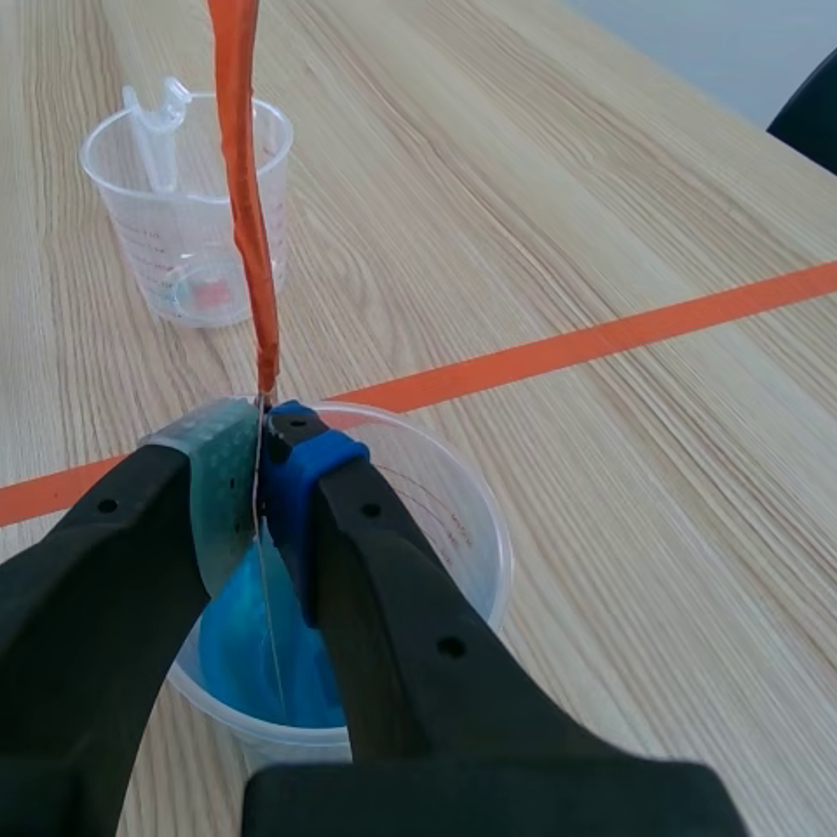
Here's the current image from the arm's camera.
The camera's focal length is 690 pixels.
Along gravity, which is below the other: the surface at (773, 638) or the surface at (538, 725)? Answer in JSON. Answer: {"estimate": "surface at (773, 638)"}
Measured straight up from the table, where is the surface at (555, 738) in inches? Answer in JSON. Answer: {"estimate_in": 7.0}
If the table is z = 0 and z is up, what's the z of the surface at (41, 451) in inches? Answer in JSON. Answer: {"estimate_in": 0.0}
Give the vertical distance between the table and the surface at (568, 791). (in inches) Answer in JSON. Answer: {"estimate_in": 7.5}
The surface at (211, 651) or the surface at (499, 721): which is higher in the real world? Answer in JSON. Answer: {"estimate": "surface at (499, 721)"}
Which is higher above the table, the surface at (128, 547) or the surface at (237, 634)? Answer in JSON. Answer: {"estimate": "surface at (128, 547)"}
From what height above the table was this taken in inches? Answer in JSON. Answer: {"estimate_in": 9.5}
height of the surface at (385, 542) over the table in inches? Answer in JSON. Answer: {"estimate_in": 6.6}
